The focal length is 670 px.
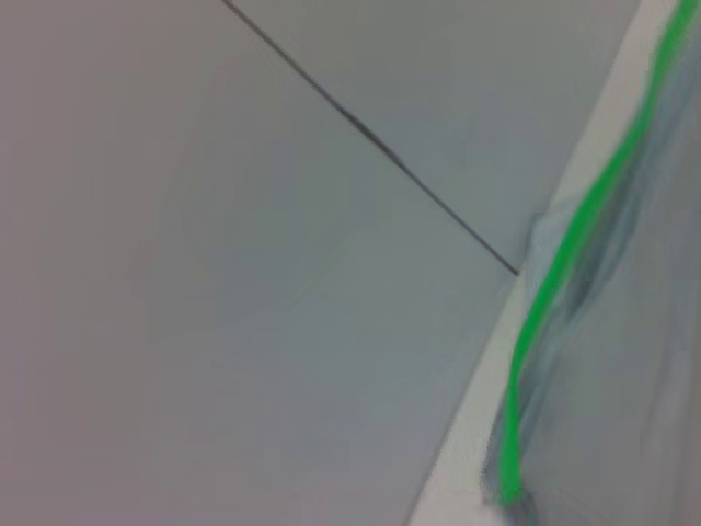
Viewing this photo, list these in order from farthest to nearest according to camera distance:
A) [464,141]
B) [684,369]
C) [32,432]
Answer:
[464,141]
[684,369]
[32,432]

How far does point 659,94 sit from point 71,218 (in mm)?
392

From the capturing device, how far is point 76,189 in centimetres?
33.1

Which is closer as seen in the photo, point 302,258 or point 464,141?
point 302,258

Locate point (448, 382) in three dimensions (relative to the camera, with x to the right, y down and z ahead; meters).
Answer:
(0.071, 0.079, 0.452)

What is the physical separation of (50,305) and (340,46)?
226mm

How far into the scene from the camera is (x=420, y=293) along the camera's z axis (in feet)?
1.45

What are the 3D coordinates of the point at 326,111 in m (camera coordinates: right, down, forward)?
(-0.010, -0.095, 0.409)

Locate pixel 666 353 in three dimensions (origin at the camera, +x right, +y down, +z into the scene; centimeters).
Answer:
(17.6, 4.8, 36.8)

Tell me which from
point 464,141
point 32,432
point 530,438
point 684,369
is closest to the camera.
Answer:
point 32,432

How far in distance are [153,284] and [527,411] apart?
0.24 meters

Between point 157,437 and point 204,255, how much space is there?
9.8cm

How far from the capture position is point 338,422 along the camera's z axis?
0.41 meters

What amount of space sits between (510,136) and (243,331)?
0.797 feet

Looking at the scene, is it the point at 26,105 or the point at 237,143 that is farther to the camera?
the point at 237,143

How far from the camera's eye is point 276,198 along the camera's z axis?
0.39m

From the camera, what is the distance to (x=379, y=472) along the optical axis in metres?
0.42

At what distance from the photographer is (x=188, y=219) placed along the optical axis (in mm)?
362

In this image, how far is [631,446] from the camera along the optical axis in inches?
14.08

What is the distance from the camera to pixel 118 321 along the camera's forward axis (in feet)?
1.11

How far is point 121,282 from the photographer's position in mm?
341

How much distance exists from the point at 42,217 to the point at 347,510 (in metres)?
0.24

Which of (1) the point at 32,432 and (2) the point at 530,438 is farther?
(2) the point at 530,438
